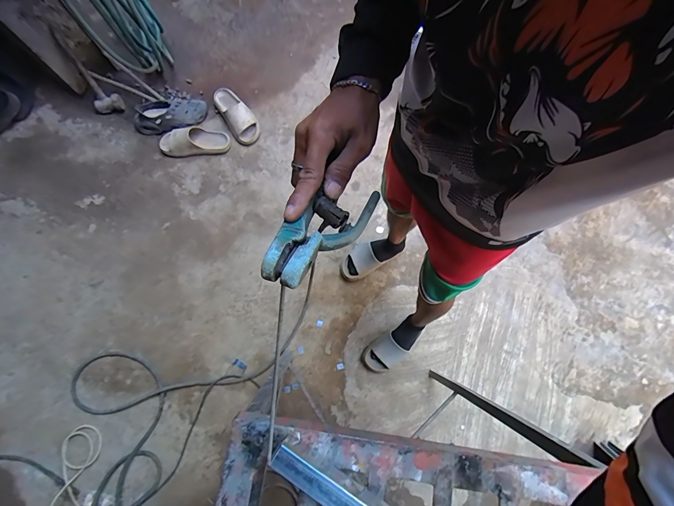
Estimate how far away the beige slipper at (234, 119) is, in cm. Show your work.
Edge pixels: (219, 88), (254, 143)
Physical size parallel to the image plane ≈ 30.2 cm
Size in pixels = √((254 - 219)² + (143 - 88)²) = 65 px
Focal length ≈ 330 px
Distance from the camera = focal length · physical size / size in pixels = 330 · 30.2 / 65 = 153.3 cm
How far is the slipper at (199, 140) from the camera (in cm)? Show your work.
Edge pixels: (158, 144), (230, 138)
Physical size parallel to the image plane ≈ 32.1 cm
Size in pixels = √((230 - 158)² + (144 - 138)²) = 72 px
Distance from the camera = focal length · physical size / size in pixels = 330 · 32.1 / 72 = 147.1 cm
